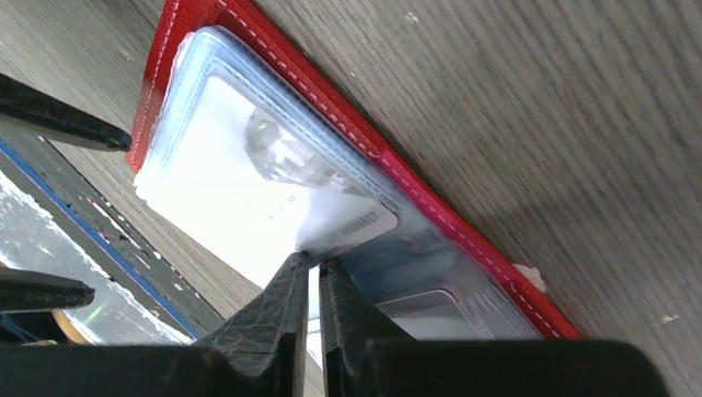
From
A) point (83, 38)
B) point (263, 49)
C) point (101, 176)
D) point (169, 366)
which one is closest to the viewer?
point (169, 366)

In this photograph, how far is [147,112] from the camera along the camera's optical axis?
0.472 feet

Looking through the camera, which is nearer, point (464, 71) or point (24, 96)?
point (464, 71)

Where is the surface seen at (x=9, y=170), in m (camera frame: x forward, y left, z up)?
(0.277, 0.210, 0.018)

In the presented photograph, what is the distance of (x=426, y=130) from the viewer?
9.7 centimetres

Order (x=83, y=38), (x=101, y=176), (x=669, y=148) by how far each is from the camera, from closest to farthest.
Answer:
(x=669, y=148) → (x=83, y=38) → (x=101, y=176)

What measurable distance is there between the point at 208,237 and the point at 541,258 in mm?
112

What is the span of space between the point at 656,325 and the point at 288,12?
0.323 ft

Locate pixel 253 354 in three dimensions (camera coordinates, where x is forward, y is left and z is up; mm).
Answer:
(72, 15, -24)

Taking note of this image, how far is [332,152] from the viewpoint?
105 mm

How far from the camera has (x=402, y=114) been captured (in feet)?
0.320

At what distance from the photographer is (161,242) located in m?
0.231

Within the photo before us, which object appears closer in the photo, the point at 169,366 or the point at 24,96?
the point at 169,366

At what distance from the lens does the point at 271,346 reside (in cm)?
7.7

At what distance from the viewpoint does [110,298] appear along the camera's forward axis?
0.378m

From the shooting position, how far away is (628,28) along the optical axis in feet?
0.220

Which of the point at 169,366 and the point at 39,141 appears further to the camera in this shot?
the point at 39,141

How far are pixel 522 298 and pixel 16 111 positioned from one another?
126mm

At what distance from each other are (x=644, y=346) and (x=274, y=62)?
0.331ft

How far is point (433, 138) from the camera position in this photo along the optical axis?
0.319 ft

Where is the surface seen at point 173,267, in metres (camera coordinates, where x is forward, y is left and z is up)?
(0.248, 0.095, -0.037)
